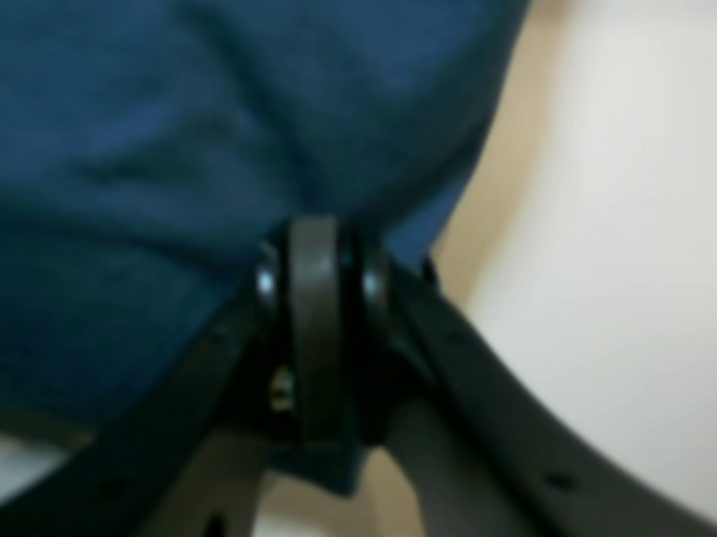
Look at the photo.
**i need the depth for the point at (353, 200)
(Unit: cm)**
The camera is 12.9 centimetres from the point at (353, 200).

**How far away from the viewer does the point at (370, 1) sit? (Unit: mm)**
About 130 millimetres.

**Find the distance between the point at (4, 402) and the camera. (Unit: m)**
The camera is 0.128 metres from the point at (4, 402).

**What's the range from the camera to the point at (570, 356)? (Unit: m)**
Depth: 0.162 metres.

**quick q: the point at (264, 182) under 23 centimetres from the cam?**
yes

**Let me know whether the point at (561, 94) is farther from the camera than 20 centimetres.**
no

